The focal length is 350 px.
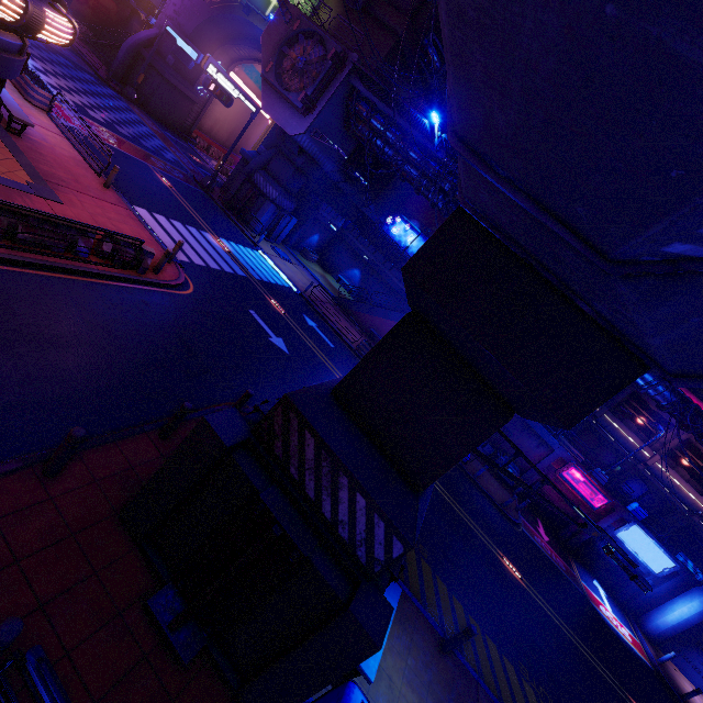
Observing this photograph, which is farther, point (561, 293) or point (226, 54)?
point (226, 54)

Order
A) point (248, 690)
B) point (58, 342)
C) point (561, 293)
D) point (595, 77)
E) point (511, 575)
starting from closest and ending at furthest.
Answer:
point (595, 77)
point (561, 293)
point (248, 690)
point (58, 342)
point (511, 575)

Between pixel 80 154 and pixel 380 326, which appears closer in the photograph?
pixel 80 154

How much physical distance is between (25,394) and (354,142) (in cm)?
2793

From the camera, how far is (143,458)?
7.23m

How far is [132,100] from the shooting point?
32594mm

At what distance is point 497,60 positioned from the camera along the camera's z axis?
1793 millimetres

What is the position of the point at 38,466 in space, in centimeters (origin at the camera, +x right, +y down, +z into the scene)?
(-519, 190, 583)

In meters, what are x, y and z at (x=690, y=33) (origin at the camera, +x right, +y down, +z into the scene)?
(1.00, -0.93, 1.03)

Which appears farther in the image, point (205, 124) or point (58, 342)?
point (205, 124)

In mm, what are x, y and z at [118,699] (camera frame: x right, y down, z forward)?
(-3017, 4493, 4543)

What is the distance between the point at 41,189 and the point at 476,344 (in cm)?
1484

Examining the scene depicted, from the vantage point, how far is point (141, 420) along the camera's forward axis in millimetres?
8117

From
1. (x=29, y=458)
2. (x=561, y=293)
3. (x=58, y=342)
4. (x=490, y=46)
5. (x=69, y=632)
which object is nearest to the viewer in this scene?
(x=490, y=46)

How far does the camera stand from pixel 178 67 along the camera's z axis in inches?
1326

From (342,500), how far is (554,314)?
12.8 feet

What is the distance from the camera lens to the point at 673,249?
2.26m

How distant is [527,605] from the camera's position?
48.3 ft

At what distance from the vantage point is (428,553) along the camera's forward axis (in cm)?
1241

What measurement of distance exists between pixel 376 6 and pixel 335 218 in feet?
51.1

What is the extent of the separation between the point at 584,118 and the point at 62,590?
297 inches

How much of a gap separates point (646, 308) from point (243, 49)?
148 feet

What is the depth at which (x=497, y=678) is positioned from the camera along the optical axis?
10141mm
